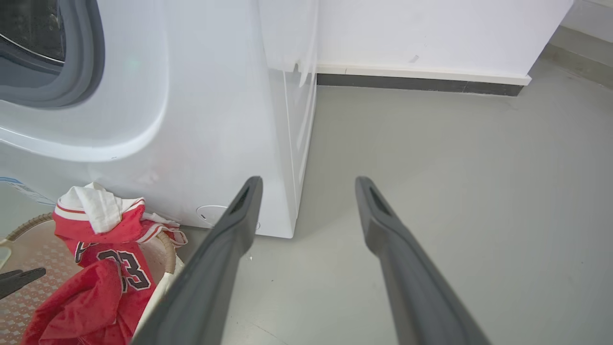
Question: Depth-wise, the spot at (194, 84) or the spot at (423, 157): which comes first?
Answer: The spot at (194, 84)

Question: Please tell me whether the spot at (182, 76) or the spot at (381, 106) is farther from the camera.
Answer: The spot at (381, 106)

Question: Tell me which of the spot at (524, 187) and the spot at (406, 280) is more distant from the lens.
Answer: The spot at (524, 187)

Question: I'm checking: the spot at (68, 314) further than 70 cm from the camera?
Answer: No

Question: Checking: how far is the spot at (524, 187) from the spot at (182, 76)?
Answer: 73.5 cm

